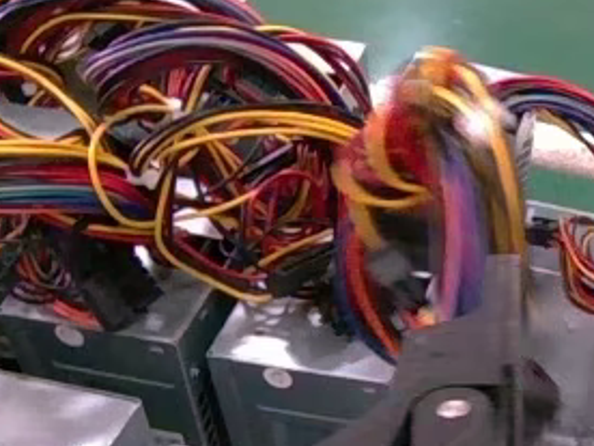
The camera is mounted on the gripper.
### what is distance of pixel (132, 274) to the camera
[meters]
I'd say 0.340 meters.

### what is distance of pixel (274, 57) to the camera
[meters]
I'd say 0.309 meters.

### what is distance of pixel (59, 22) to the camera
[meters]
I'd say 0.430 meters.

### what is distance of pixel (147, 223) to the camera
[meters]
I'd say 0.319 meters.

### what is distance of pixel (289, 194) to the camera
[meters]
I'd say 0.331 meters.

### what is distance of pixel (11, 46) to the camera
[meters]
I'd say 0.437 meters.

